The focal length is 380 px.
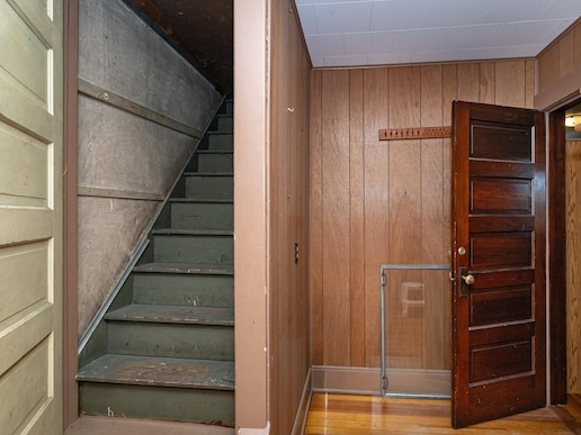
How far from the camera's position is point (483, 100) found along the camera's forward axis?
8.87ft

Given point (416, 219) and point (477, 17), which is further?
point (416, 219)

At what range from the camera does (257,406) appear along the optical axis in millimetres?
1315

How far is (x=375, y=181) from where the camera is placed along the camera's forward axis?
9.20ft

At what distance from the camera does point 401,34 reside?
7.66 ft

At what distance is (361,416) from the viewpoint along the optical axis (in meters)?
2.49

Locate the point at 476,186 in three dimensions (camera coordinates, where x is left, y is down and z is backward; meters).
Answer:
(-1.19, -0.20, -2.39)

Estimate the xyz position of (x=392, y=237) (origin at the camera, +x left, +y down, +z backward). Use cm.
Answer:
(-76, 15, -280)

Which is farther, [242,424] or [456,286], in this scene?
[456,286]

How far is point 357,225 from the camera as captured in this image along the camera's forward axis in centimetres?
282

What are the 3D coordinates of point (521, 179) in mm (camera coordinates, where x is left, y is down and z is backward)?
(-1560, -259, -2519)

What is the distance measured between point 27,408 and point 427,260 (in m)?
2.43

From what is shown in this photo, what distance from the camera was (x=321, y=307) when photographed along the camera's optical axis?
113 inches

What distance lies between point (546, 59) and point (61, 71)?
287 centimetres

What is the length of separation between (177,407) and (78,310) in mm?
598

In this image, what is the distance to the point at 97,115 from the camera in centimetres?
184

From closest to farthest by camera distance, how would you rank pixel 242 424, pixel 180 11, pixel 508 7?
1. pixel 242 424
2. pixel 508 7
3. pixel 180 11

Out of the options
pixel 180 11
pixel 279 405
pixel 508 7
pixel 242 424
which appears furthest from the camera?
pixel 180 11

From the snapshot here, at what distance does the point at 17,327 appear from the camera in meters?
1.17

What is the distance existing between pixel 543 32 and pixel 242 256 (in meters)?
2.36

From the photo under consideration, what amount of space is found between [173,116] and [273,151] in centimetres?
160

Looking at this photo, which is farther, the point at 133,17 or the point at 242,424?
the point at 133,17

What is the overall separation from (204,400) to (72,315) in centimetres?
63
